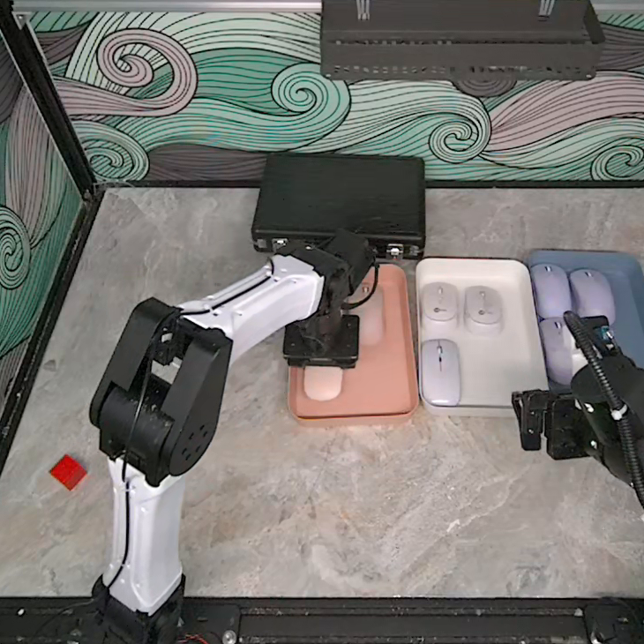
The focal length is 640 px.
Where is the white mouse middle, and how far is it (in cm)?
(440, 300), 103.7 cm
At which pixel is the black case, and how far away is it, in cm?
(390, 195), 113.0 cm
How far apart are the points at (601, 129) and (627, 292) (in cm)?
31.5
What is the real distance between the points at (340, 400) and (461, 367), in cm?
19.5
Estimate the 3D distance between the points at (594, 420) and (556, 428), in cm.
10.2
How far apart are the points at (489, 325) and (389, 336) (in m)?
0.158
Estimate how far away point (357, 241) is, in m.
0.812
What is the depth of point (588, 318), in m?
0.670
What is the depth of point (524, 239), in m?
1.158
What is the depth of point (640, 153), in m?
1.242
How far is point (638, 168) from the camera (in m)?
1.264
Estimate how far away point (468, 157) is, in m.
1.240
